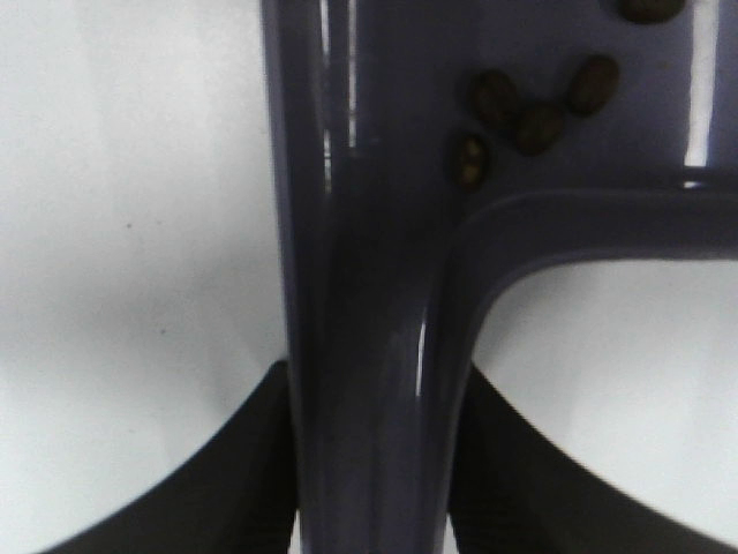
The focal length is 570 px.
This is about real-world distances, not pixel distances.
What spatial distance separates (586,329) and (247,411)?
0.092m

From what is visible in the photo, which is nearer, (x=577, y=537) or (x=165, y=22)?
(x=577, y=537)

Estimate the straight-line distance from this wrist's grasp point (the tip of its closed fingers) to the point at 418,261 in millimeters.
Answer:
34

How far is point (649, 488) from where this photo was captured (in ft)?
0.571

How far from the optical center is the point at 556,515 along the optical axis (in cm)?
6.6

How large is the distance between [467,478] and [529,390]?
0.212ft

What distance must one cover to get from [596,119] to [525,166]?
0.018 meters

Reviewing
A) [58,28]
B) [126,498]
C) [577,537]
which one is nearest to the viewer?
[577,537]

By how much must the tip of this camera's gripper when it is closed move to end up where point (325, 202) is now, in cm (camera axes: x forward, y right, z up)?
(0.5, -0.9, 4.3)

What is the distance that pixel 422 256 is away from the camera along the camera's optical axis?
133mm

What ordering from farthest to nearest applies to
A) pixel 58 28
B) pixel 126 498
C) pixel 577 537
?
1. pixel 126 498
2. pixel 58 28
3. pixel 577 537

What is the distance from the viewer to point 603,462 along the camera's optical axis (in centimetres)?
16.7

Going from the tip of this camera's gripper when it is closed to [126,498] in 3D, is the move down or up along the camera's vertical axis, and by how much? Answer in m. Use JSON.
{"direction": "down", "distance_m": 0.039}

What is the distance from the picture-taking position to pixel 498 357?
150mm

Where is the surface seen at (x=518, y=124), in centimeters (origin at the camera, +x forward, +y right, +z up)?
(12.1, 3.2, 2.7)

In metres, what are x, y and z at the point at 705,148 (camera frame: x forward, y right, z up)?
(0.130, 0.076, 0.023)

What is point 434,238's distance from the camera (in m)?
0.132

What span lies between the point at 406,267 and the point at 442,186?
2.1cm

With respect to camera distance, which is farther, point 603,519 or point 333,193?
point 333,193

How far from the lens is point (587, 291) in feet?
0.463

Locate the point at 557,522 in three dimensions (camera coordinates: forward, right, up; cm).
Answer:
(6.5, 2.1, -3.0)

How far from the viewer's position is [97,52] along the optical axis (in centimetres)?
10.7

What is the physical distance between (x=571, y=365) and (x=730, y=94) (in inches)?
2.90

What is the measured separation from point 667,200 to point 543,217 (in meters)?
0.029

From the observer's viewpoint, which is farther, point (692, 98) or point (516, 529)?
point (692, 98)

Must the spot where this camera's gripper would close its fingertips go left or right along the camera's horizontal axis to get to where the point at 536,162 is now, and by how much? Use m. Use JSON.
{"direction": "right", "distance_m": 0.038}

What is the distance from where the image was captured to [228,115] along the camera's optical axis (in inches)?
4.51
